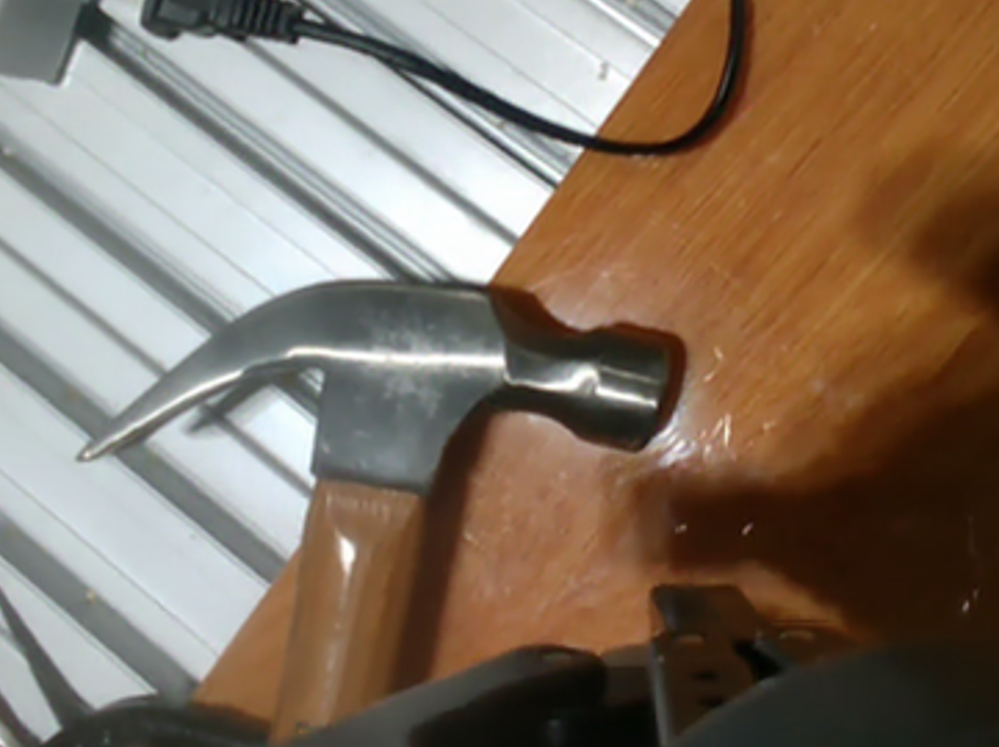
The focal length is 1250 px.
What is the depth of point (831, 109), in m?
0.316
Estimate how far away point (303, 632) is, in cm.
30.1
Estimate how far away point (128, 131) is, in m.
0.359
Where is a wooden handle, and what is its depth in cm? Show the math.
Position in the image: (366, 521)
Endpoints: (296, 608), (402, 627)
Size in the image = √((402 - 296)² + (627 - 608)²) = 108 px
Actual size ≈ 2.6 cm
Distance = focal length × actual size / size in the image = 1250 × 2.6 / 108 = 30.1 cm
